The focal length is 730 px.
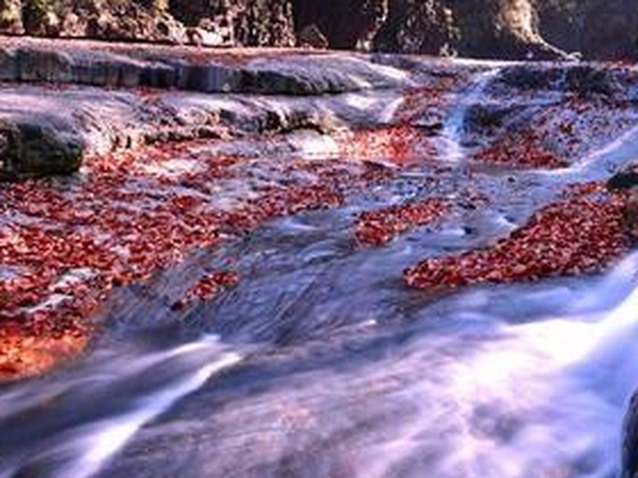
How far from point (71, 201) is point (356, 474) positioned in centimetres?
521

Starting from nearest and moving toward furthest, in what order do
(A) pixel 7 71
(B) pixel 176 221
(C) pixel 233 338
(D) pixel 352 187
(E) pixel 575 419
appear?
(E) pixel 575 419
(C) pixel 233 338
(B) pixel 176 221
(D) pixel 352 187
(A) pixel 7 71

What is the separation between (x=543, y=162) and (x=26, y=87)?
7.77m

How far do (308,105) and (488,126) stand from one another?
3507 mm

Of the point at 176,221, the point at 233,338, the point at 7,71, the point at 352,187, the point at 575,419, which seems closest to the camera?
the point at 575,419

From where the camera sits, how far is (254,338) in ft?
16.4

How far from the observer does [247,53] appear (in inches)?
668

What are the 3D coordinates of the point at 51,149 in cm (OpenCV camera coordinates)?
(-279, -99, 800)

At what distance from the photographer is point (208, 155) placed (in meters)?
9.68

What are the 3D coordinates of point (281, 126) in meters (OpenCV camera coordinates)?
(-0.58, -1.83, 11.62)

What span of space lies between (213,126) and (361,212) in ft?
12.4

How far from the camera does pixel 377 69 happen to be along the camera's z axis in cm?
1568

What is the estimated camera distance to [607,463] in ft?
10.2

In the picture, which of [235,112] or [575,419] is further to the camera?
[235,112]

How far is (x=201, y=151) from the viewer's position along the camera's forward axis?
32.3 feet

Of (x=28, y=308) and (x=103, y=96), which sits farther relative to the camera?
(x=103, y=96)

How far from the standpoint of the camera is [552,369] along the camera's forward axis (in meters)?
4.07

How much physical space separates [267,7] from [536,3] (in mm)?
19972

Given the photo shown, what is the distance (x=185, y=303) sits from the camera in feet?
18.1

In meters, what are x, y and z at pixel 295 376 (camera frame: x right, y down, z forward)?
(-0.11, 0.74, 4.18)

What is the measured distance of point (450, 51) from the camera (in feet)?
94.6

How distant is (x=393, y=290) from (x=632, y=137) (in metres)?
7.86
